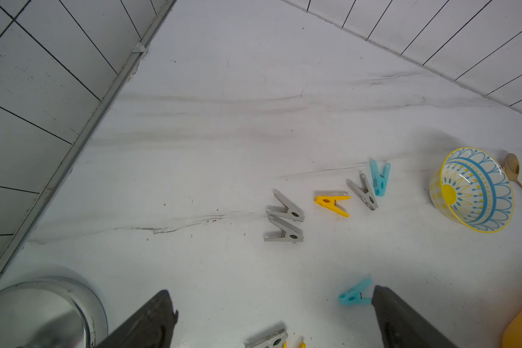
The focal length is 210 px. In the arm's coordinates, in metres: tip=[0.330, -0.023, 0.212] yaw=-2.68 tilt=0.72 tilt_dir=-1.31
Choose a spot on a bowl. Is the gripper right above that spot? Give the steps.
Bowl: at (470, 191)
Spot straight below the gripper: (242, 254)
Gap right in the picture ≈ 0.377 m
Gap up in the picture ≈ 0.089 m
Picture right, in the arm's axes = (cos(yaw), sin(yaw)) = (cos(-2.68), sin(-2.68)) = (-0.895, -0.445)
Picture up, in the arm's axes = (-sin(yaw), cos(yaw)) = (0.445, -0.895)
Move = gap right · picture right + gap up · picture up = 0.377 · (-0.895, -0.445) + 0.089 · (0.445, -0.895) = (-0.298, -0.247) m
Goal = tip + move = (0.330, -0.023) + (-0.298, -0.247) = (0.032, -0.270) m
Distance to move = √((-0.298)² + (-0.247)²) = 0.387 m
Lined up (within 0.02 m)? 0.387 ≥ 0.02, so no
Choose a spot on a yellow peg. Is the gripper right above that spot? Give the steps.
Yellow peg: at (326, 201)
Spot straight below the gripper: (242, 254)
Gap right in the picture ≈ 0.127 m
Gap up in the picture ≈ 0.071 m
Picture right, in the arm's axes = (cos(yaw), sin(yaw)) = (cos(-2.68), sin(-2.68)) = (-0.895, -0.445)
Picture up, in the arm's axes = (-sin(yaw), cos(yaw)) = (0.445, -0.895)
Move = gap right · picture right + gap up · picture up = 0.127 · (-0.895, -0.445) + 0.071 · (0.445, -0.895) = (-0.082, -0.120) m
Goal = tip + move = (0.330, -0.023) + (-0.082, -0.120) = (0.248, -0.143) m
Distance to move = √((-0.082)² + (-0.120)²) = 0.145 m
Lined up (within 0.02 m)? 0.145 ≥ 0.02, so no
